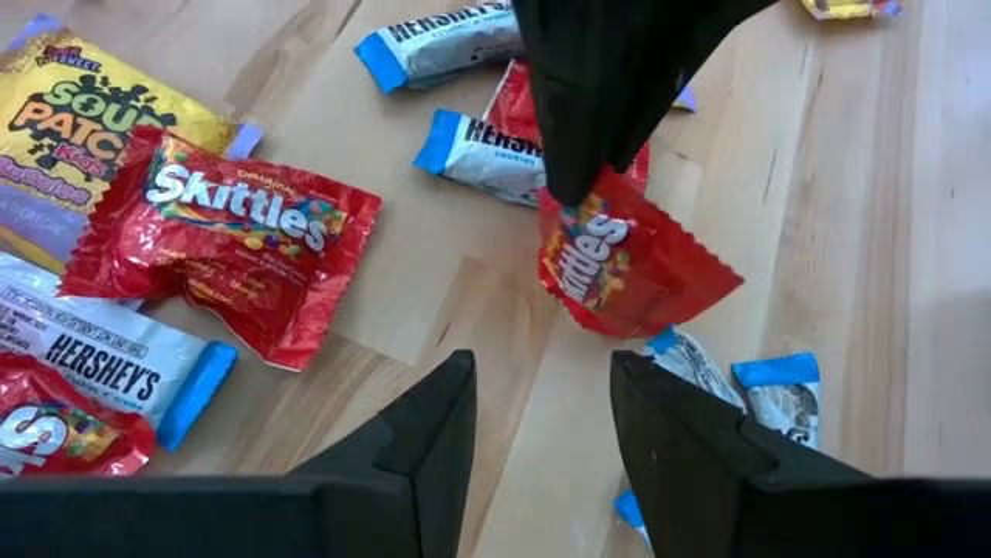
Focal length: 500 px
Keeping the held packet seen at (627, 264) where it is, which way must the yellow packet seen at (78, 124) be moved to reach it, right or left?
right
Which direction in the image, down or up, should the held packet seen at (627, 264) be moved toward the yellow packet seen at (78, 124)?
up
